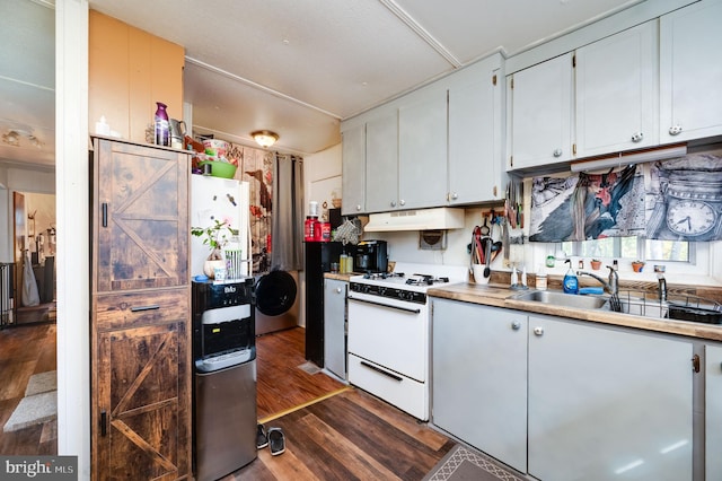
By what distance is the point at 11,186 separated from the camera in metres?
1.70

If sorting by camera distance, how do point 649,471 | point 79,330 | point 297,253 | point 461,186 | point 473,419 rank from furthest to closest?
point 297,253, point 461,186, point 473,419, point 79,330, point 649,471

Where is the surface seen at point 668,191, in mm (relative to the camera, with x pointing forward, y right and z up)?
(1685, 1823, 291)

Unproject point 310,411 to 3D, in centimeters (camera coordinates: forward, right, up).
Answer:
(228, -40, -137)

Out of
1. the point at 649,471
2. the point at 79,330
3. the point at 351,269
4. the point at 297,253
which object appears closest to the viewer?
the point at 649,471

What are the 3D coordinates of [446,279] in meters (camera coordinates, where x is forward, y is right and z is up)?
(2.50, 0.75, -0.34)

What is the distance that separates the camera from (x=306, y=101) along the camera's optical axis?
2701mm

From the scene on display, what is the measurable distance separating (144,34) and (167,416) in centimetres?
227

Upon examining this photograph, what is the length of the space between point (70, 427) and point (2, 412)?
0.77 metres

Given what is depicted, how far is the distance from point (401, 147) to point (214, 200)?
1616 millimetres

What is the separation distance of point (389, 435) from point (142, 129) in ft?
8.54

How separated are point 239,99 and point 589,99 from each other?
2.72 meters

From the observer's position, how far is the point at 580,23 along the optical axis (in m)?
1.72

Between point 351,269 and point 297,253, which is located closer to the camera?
point 351,269

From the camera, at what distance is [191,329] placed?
159 centimetres

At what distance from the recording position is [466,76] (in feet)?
7.13

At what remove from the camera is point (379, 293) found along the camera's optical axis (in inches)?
94.4

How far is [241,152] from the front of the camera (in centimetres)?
382

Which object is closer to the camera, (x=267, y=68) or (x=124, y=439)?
(x=124, y=439)

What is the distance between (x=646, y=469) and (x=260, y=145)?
164 inches

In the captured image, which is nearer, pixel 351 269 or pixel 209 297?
pixel 209 297

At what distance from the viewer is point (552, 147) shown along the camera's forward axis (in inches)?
74.1

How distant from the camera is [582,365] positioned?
1.46 m
